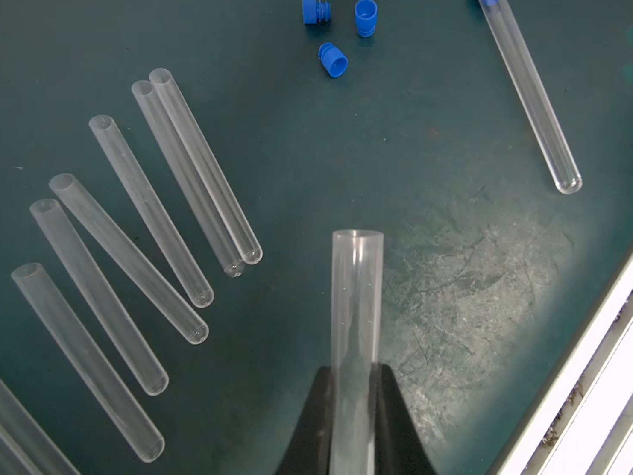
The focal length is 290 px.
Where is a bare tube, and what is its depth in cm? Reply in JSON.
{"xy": [162, 127], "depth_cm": 20.9}
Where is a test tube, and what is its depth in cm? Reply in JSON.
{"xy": [187, 129], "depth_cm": 20.8}
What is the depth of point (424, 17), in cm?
21.3
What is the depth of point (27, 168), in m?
0.210
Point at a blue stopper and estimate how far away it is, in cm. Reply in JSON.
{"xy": [335, 63], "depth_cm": 20.6}
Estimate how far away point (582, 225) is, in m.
0.189
